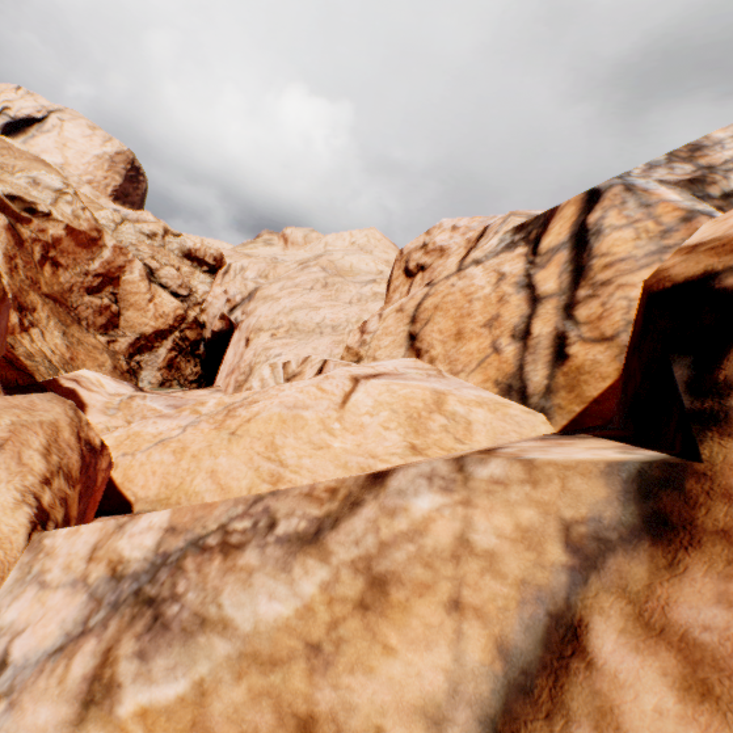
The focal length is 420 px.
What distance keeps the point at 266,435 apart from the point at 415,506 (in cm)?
681

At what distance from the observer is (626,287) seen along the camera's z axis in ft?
29.8

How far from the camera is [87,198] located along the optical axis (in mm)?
30389

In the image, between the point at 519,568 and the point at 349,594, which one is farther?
the point at 349,594

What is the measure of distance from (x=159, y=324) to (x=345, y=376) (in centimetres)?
1851

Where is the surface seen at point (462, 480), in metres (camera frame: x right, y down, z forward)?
(0.75, 0.91, 3.33)

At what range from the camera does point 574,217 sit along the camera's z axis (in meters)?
11.2

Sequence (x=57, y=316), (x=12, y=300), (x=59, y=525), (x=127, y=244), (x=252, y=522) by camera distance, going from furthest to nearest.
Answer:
(x=127, y=244) → (x=57, y=316) → (x=12, y=300) → (x=59, y=525) → (x=252, y=522)

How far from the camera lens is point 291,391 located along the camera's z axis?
10.9 metres

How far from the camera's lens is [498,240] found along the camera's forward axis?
13579 mm

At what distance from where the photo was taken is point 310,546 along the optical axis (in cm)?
326

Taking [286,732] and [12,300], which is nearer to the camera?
[286,732]

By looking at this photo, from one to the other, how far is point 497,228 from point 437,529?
13798mm

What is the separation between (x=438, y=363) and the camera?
12.5 meters

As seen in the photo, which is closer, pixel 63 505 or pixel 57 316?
pixel 63 505

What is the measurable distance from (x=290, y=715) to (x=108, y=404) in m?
15.1

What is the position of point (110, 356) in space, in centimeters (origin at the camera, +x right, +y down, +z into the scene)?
(-1409, -54, 2246)

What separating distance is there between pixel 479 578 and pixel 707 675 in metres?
1.22

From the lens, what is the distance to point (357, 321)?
19.1 m

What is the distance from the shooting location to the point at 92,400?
14.7 meters

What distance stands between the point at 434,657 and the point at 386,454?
5.99m

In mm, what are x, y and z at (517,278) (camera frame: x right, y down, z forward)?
(4132, -2389, 11936)

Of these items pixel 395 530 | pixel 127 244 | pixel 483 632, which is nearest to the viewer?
pixel 483 632
